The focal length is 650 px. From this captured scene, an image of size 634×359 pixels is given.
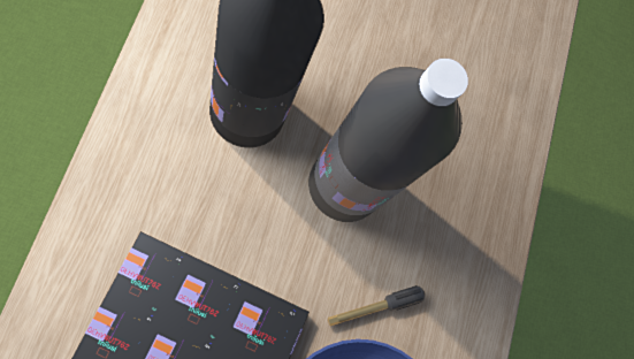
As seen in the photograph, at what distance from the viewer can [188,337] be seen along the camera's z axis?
654mm

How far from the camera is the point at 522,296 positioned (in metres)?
1.75

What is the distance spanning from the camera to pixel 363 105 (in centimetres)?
51.9

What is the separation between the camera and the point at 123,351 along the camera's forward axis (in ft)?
2.10

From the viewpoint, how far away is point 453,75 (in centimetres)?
45.6

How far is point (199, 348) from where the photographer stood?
0.65 metres

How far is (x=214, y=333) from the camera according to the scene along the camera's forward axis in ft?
2.17

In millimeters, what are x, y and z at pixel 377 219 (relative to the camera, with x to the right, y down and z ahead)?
(70, 45, 747)

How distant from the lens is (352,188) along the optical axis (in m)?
0.61

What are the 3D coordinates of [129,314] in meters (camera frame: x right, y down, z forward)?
(-0.188, 0.135, 0.649)

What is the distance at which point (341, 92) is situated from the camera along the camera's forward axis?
0.78m
